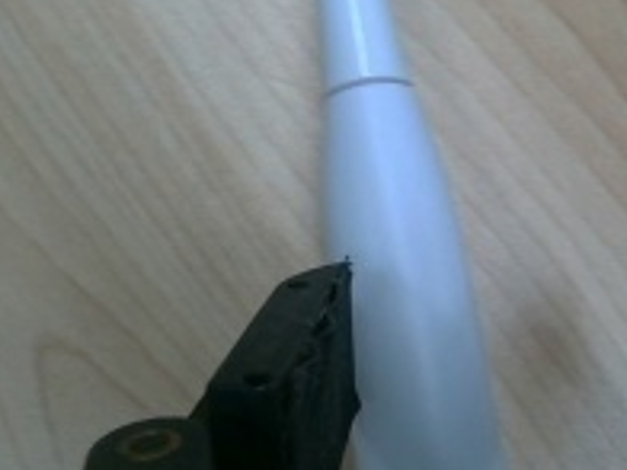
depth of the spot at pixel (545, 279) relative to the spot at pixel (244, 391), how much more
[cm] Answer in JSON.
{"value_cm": 6}
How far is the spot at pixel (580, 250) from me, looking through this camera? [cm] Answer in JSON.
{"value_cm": 13}
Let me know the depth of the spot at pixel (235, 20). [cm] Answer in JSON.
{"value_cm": 14}
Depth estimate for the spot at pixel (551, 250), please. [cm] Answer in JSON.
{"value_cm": 13}
